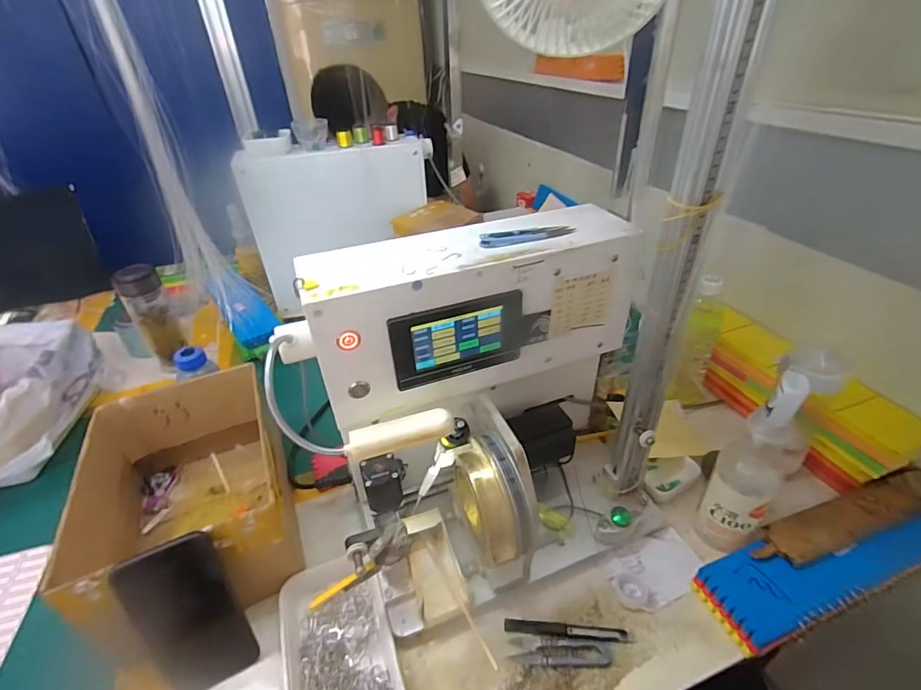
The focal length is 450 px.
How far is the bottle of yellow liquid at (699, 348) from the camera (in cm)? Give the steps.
Edge pixels: (711, 275), (685, 406)
Real span ~ 18.5 cm
Span in pixels = sqrt((711 - 685)**2 + (406 - 275)**2) = 134 px
Depth = focal length * real span / span in pixels = 450 * 18.5 / 134 = 62.1 cm
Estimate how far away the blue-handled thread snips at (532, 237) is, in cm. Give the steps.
Edge pixels: (479, 242), (575, 230)
Real span ~ 9.5 cm
Span in pixels = sqrt((575 - 479)**2 + (242 - 230)**2) = 97 px
Depth = focal length * real span / span in pixels = 450 * 9.5 / 97 = 44.1 cm
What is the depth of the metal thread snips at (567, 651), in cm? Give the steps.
Edge pixels: (509, 656), (612, 661)
Real span ~ 10.3 cm
Span in pixels = sqrt((612 - 509)**2 + (661 - 656)**2) = 103 px
Depth = focal length * real span / span in pixels = 450 * 10.3 / 103 = 45.0 cm
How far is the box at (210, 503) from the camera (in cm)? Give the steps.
Edge pixels: (40, 588), (296, 512)
Real span ~ 32.0 cm
Span in pixels = sqrt((296 - 40)**2 + (588 - 512)**2) = 267 px
Depth = focal length * real span / span in pixels = 450 * 32.0 / 267 = 53.9 cm
